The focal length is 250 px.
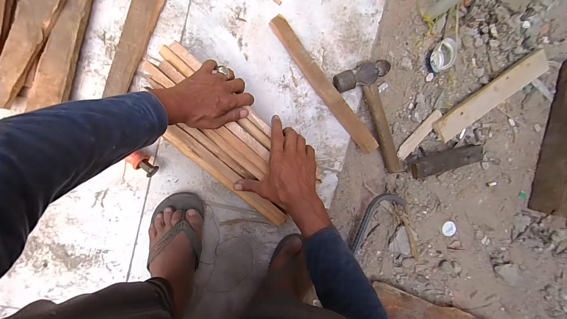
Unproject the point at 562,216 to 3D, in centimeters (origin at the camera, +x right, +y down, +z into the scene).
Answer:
(72.7, 14.8, 65.2)

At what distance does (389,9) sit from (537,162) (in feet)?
1.91

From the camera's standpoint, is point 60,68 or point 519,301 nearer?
point 60,68

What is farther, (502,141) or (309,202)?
(502,141)

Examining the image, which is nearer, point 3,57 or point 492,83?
point 3,57

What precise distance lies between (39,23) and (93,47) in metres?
0.08

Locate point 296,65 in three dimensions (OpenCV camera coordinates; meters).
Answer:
(0.028, -0.195, 0.518)

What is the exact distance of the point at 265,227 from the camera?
0.54 meters

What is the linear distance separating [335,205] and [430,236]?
309 mm

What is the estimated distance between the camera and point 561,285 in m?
0.71

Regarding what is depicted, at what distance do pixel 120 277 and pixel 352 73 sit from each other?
0.62 meters

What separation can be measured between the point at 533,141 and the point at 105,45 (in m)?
1.06

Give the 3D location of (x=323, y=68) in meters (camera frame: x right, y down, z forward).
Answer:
(0.086, -0.192, 0.529)

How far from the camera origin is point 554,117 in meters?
0.67

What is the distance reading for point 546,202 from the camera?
65.3 centimetres

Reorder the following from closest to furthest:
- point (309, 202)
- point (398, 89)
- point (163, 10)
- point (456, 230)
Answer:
point (309, 202), point (163, 10), point (398, 89), point (456, 230)

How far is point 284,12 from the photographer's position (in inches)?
20.01

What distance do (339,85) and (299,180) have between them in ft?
0.73

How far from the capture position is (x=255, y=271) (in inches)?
21.18

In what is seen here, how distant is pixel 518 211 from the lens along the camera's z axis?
684 millimetres

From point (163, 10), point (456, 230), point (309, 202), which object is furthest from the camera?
point (456, 230)

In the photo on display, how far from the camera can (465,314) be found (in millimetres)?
654

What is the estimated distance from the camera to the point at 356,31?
533 millimetres
